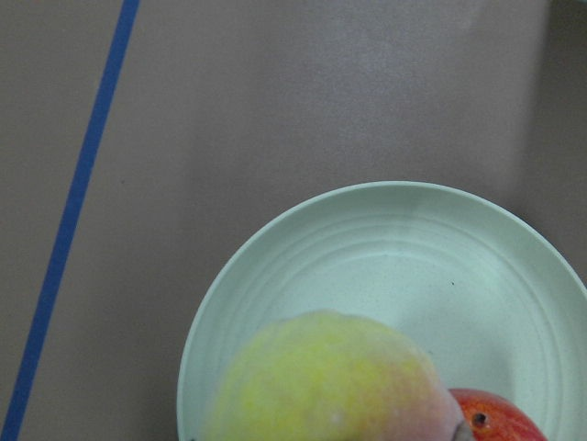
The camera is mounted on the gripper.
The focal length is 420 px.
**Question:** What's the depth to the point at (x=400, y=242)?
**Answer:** around 24.5 cm

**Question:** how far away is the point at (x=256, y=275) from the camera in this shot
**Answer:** around 23.4 cm

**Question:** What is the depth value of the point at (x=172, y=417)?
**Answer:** around 24.7 cm

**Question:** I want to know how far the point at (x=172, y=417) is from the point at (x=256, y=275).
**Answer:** around 10.0 cm

